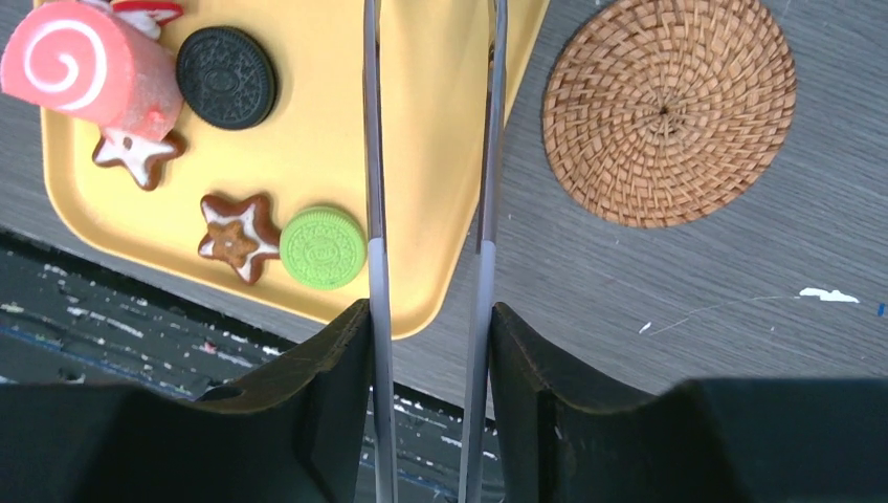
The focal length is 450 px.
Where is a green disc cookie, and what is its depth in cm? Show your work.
Position in the image: (322, 238)
Endpoints: (323, 206), (323, 289)
Span in the image = 289 - 206 = 83 px
Physical span ≈ 4.5 cm
Distance = focal length · physical span / span in the image = 450 · 4.5 / 83 = 24.4 cm
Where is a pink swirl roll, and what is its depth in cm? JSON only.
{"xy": [84, 67], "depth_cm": 18.4}
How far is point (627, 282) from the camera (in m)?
0.239
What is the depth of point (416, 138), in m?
0.220
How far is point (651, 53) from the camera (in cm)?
19.4
